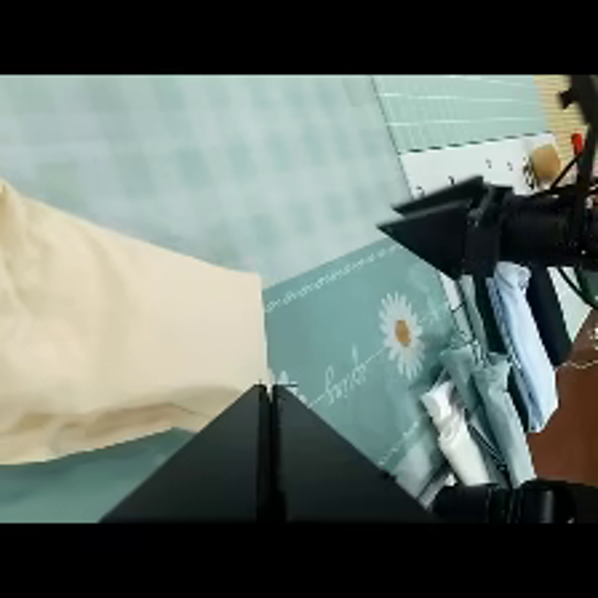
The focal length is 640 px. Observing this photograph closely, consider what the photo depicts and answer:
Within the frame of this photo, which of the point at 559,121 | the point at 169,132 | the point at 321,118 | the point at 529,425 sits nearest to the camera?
the point at 169,132

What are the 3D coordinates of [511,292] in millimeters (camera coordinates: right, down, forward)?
(386, -28, 1065)

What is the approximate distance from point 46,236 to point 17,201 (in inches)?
1.25

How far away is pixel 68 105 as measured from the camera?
0.520 m

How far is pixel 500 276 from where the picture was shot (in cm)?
105.8

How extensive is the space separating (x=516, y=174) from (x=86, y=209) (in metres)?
1.247

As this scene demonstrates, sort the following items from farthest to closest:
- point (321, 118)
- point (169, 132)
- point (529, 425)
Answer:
point (529, 425), point (321, 118), point (169, 132)

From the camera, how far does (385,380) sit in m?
0.805

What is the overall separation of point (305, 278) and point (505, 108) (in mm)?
1098

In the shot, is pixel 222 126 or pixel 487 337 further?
pixel 487 337

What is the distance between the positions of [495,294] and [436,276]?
0.438ft

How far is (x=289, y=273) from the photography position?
70.1 centimetres

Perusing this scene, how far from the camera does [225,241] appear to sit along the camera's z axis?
63.1 centimetres

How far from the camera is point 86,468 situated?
18.05 inches

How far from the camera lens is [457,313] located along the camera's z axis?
1024 mm

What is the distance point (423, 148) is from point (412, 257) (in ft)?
0.821

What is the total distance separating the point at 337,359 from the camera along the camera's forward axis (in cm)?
73.3

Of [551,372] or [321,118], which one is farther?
[551,372]

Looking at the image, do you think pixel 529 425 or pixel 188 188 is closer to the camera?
pixel 188 188

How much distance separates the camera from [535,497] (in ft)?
2.259

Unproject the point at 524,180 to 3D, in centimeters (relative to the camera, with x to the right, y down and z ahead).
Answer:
(59.5, -31.3, 155.1)

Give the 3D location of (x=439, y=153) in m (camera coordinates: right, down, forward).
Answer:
(0.287, -0.279, 1.145)

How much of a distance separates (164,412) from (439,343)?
0.546 metres
